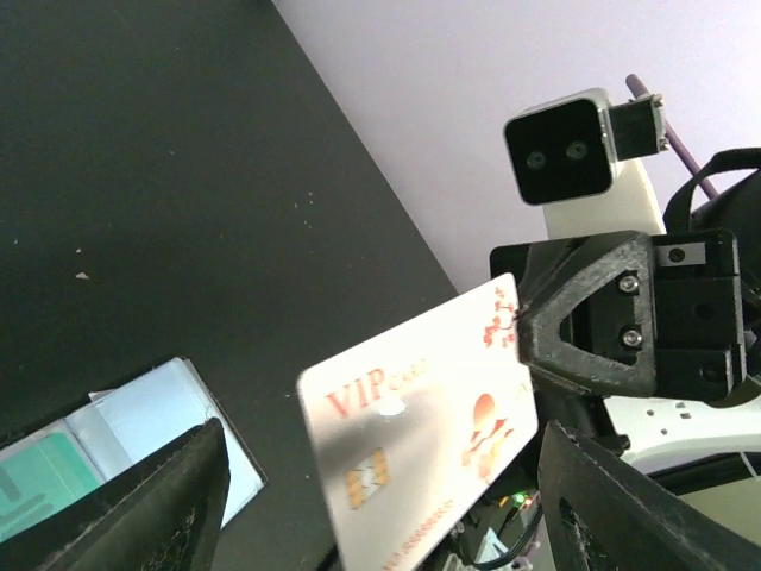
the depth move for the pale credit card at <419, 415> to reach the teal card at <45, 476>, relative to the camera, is farther
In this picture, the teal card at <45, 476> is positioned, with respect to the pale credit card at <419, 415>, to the left.
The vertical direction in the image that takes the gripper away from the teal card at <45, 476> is up.
